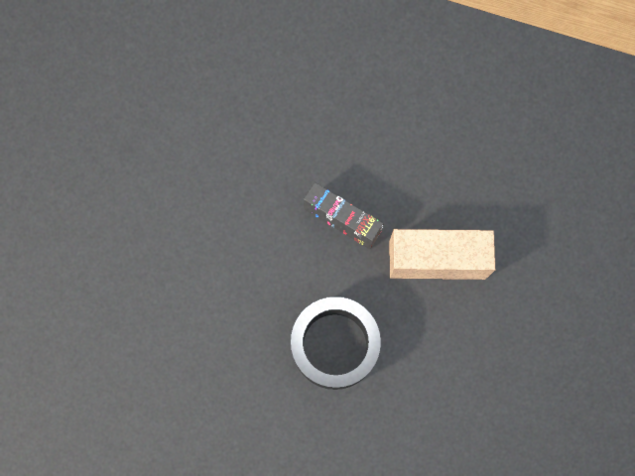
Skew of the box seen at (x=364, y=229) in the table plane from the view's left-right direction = 32°
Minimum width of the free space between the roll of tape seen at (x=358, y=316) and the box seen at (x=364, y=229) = 3.0 inches
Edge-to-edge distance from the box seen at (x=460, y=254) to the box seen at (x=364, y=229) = 0.6 inches
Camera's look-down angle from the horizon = 76°
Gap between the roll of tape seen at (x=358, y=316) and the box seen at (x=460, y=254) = 2.2 inches
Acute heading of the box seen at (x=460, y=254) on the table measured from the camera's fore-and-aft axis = 89°
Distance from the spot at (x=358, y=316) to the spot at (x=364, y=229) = 4.1 inches
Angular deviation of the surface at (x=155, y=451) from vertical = 90°
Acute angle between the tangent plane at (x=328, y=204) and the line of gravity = 90°
